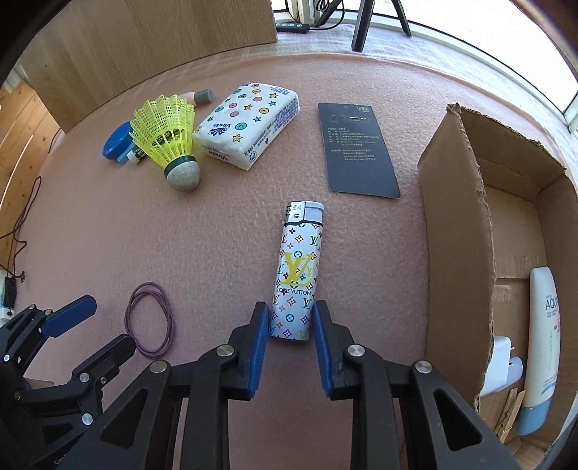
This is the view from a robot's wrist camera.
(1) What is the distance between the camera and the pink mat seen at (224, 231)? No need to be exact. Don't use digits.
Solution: Fourteen centimetres
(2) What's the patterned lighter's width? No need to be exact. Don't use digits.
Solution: Two centimetres
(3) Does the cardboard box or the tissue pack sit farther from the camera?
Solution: The tissue pack
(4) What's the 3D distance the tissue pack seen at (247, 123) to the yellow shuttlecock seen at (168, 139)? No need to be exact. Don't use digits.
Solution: Six centimetres
